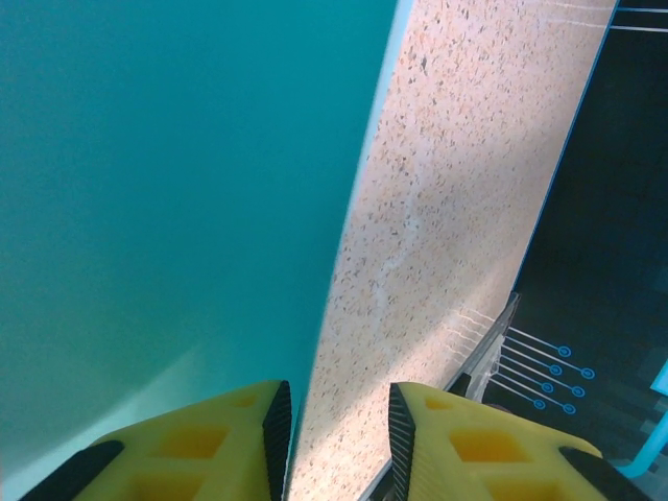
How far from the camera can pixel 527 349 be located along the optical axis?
0.623 m

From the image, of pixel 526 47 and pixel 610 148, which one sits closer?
pixel 526 47

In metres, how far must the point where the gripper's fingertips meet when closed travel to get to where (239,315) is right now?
0.036

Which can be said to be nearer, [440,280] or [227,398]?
[227,398]

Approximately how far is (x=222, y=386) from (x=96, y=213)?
0.065m

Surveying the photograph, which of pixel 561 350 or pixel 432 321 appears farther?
pixel 561 350

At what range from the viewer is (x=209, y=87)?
0.259 feet

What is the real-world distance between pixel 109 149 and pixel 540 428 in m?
0.087

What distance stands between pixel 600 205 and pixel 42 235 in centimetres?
61.1

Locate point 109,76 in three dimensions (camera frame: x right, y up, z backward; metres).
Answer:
(-0.036, 0.028, -0.065)

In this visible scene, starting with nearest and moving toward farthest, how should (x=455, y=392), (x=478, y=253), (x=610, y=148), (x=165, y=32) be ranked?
(x=165, y=32)
(x=478, y=253)
(x=455, y=392)
(x=610, y=148)

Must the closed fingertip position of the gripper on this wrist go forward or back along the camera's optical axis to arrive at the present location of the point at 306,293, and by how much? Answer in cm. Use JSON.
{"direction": "forward", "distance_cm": 4.2}

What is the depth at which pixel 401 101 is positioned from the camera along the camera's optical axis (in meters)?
0.142

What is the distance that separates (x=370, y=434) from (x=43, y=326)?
231 millimetres

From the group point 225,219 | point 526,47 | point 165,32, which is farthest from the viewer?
point 526,47

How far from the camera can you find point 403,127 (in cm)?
15.0

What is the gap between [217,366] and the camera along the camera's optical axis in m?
0.112

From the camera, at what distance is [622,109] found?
49.0 centimetres

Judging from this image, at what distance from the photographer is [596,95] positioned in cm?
50.2

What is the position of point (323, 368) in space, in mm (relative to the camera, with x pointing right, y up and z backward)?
(-5, -50, -169)

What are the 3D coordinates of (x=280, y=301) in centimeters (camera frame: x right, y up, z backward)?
(-1.6, -1.6, -12.4)

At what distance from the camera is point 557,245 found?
56.7 cm

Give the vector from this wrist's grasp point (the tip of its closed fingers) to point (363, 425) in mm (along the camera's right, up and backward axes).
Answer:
(17, -71, -150)

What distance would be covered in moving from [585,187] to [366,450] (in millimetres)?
460

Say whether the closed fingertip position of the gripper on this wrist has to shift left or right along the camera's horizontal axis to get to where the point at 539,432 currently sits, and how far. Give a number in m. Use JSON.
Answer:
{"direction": "right", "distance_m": 0.032}

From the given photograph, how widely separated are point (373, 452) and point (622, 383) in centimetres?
46.1

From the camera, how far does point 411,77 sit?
0.465 feet
